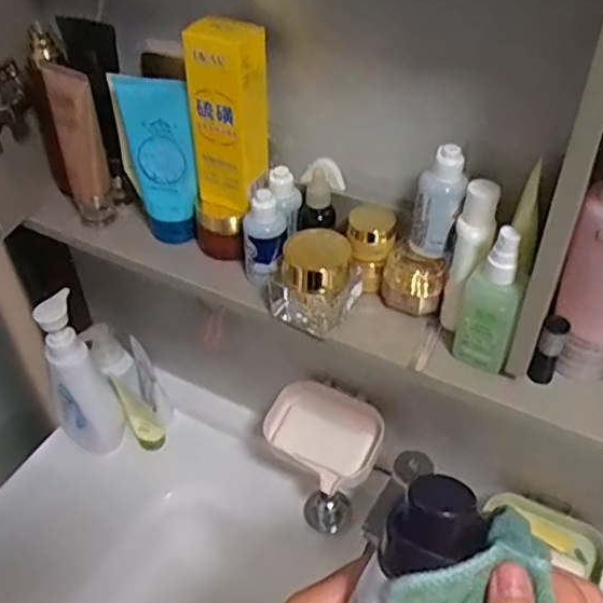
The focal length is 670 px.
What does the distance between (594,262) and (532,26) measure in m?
0.223

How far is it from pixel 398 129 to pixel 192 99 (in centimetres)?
18.4

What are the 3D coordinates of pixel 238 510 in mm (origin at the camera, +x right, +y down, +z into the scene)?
(-83, 277, 883)

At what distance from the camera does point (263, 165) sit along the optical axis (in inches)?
23.41

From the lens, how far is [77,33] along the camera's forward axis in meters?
0.606

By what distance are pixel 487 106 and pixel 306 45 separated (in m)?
0.163

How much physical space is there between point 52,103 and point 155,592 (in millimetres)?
587

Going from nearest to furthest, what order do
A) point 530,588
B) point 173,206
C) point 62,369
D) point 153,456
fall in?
point 530,588 < point 173,206 < point 62,369 < point 153,456

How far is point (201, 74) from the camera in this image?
0.533 m

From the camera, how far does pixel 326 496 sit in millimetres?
799

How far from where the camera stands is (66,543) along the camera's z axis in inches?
33.39

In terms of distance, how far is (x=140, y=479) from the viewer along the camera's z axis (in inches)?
36.00

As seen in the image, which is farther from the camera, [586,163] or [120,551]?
[120,551]

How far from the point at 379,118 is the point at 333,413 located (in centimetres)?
37.2

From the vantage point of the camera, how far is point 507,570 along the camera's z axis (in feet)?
1.041

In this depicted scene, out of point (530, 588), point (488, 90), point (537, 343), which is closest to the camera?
point (530, 588)

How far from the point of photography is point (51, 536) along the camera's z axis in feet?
2.790

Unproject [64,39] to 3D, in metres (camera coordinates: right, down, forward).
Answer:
(-0.221, -0.244, 0.614)

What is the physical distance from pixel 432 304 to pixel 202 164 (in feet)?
0.776

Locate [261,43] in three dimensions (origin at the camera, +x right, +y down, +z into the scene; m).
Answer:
(-0.032, -0.204, 0.525)

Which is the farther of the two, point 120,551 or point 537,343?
point 120,551

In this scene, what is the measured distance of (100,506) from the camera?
2.904ft

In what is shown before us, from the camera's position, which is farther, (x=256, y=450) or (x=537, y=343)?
(x=256, y=450)
